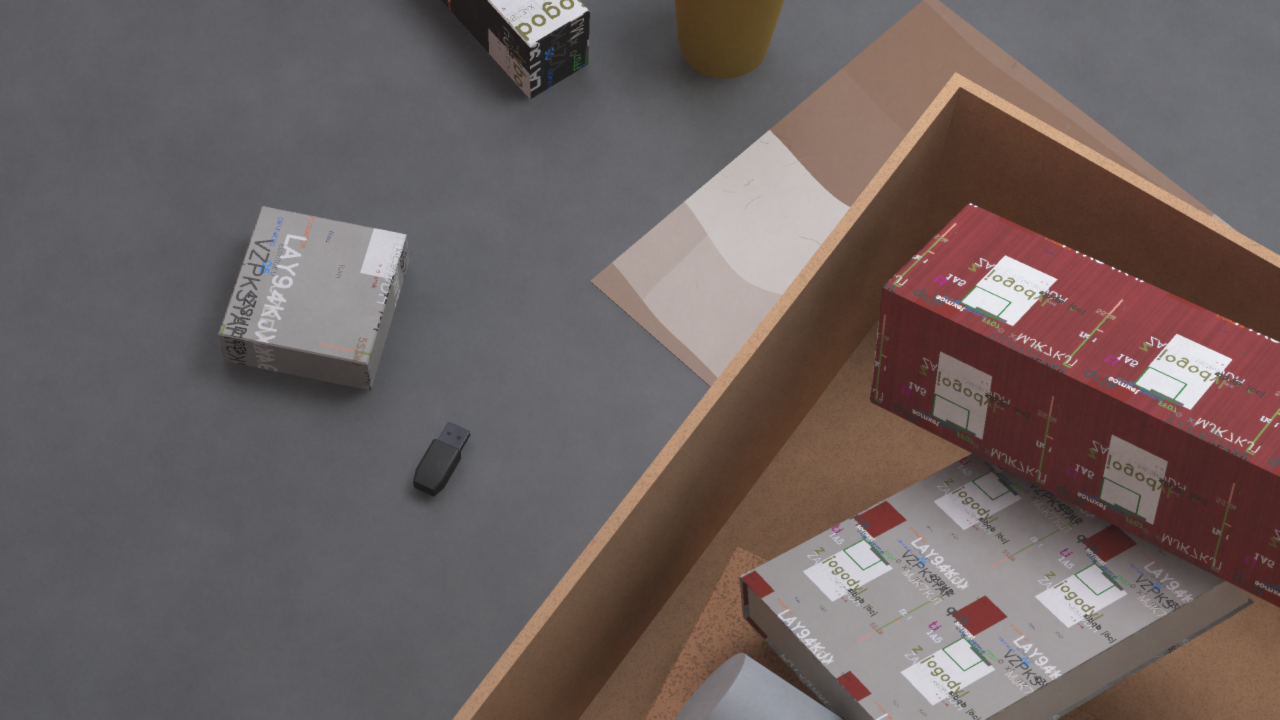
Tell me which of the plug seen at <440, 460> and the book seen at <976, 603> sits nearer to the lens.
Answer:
When the plug seen at <440, 460> and the book seen at <976, 603> are compared by distance to the camera, the closer is the book.
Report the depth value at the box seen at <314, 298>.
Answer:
Measured from the camera, the box seen at <314, 298> is 114.4 centimetres away.
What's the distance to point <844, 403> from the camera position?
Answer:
Point <844, 403> lies at roughly 115.4 centimetres from the camera.
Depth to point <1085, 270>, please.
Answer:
The camera sees point <1085, 270> at a depth of 99.3 centimetres.
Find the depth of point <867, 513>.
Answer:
Point <867, 513> is at a depth of 100.2 centimetres.
